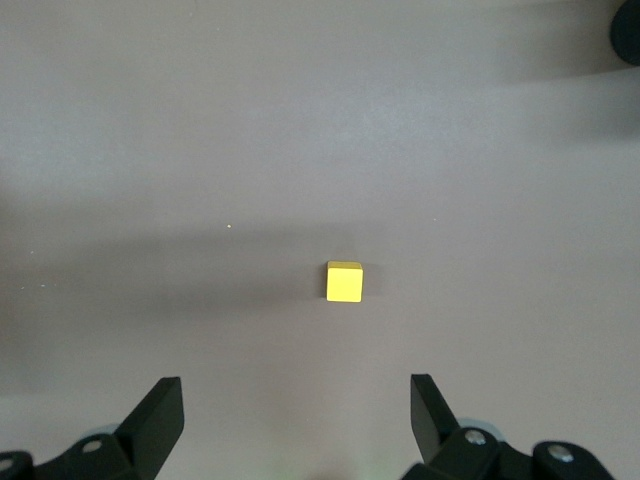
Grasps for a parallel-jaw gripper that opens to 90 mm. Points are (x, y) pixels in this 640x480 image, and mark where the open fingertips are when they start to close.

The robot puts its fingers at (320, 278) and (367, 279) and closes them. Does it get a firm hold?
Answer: Yes

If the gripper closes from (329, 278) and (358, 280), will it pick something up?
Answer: No

